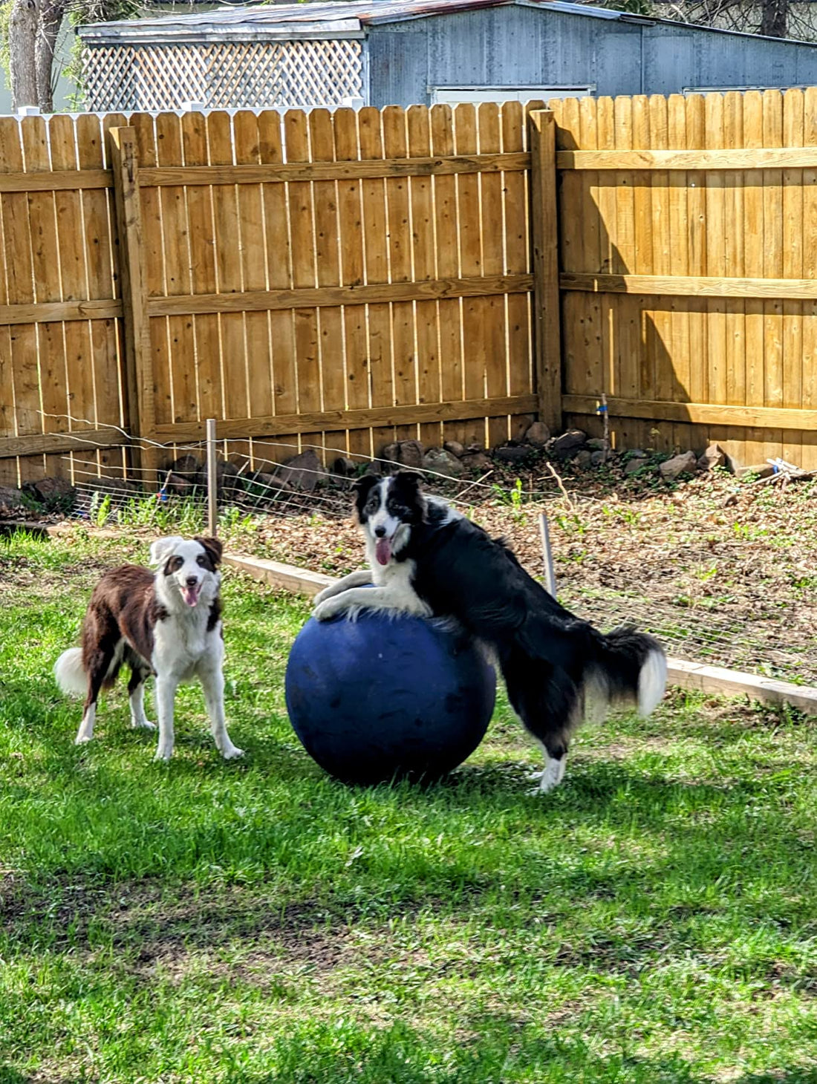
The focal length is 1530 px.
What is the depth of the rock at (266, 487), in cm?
1236.7
